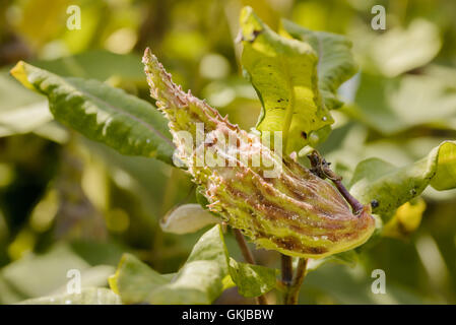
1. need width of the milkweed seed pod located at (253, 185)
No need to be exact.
1 inch
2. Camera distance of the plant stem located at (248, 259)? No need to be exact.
12 inches
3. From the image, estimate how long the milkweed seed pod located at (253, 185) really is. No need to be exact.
3 inches
